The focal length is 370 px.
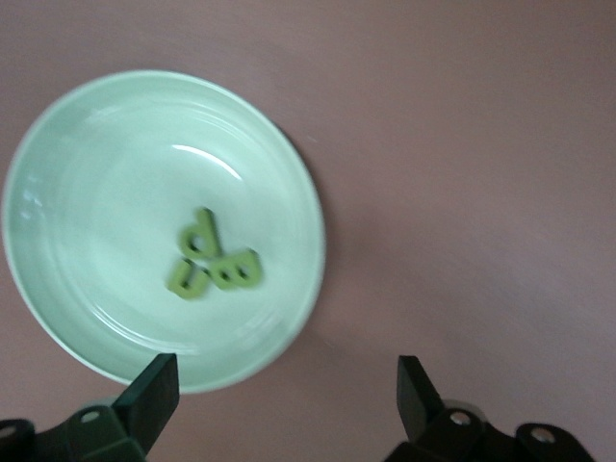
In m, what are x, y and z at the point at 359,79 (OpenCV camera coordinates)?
(0.030, -0.096, 0.229)

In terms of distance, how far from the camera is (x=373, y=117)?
0.762 ft

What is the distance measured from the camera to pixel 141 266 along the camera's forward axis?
0.836 ft

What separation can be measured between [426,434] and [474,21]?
0.23 metres

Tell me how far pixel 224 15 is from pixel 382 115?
0.11 meters

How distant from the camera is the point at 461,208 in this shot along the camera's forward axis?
0.24 meters

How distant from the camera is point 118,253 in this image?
0.832ft

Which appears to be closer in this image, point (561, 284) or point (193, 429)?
point (561, 284)

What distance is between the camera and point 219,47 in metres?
0.23

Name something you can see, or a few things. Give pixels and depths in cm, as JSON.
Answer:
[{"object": "green plate", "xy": [76, 317], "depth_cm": 25.1}]

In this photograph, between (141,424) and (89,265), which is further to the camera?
(89,265)

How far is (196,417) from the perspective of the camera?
0.899 ft

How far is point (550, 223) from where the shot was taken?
0.24 m

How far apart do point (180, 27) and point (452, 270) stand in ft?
0.76

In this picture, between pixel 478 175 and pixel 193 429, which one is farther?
pixel 193 429

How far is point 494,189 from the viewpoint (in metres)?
0.24

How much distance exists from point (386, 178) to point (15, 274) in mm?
243

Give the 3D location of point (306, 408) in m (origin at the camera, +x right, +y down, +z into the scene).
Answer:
(-0.003, 0.125, 0.269)
